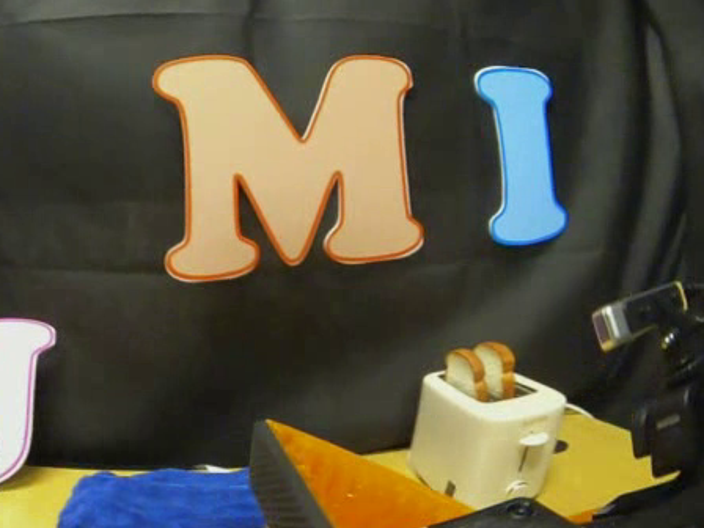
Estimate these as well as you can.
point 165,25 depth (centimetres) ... 54.1
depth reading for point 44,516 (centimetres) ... 44.6
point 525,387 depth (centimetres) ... 60.7
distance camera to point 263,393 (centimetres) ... 65.4
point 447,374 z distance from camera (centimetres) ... 66.0
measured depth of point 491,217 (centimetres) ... 73.8
